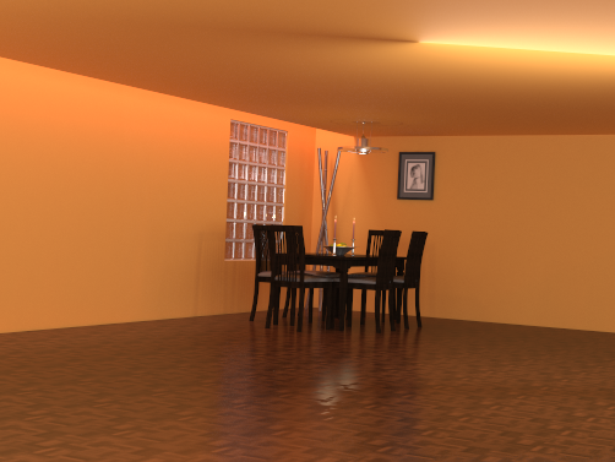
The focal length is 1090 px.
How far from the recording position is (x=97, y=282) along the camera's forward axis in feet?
26.0

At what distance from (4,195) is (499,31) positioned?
350 centimetres

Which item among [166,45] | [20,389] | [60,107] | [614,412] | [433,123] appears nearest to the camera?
[20,389]

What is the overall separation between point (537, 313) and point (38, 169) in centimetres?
487

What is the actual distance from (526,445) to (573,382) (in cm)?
203

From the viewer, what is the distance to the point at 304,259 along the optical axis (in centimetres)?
826

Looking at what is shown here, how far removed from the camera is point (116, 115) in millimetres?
8048

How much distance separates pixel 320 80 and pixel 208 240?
2.75 m

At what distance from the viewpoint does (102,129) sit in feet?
25.9

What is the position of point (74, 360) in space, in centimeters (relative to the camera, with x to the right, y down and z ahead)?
(-126, 71, 581)

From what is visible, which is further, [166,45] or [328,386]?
[166,45]

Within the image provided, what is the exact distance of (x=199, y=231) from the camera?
9134mm

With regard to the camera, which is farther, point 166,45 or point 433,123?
point 433,123

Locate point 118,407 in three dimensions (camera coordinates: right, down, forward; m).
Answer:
(-0.78, 0.73, 4.41)

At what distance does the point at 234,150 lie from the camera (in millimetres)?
9640

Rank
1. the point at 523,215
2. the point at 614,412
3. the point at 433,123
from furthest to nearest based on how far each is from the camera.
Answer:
the point at 523,215
the point at 433,123
the point at 614,412

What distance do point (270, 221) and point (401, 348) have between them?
10.4 feet

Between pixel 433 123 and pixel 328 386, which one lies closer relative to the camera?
pixel 328 386

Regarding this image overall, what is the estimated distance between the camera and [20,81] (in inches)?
279

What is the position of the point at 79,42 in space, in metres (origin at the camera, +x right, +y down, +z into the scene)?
(-1.22, -1.01, 5.72)

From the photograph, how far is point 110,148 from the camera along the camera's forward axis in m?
8.00

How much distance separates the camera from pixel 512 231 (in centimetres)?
1010

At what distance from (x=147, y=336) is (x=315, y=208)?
3983 millimetres
